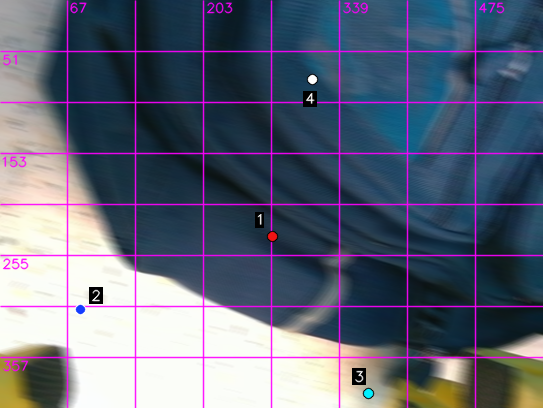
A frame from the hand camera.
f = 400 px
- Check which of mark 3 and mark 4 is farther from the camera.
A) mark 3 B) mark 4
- A) mark 3
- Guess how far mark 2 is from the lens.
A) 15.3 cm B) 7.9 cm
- A) 15.3 cm
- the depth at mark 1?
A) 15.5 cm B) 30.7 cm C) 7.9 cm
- A) 15.5 cm
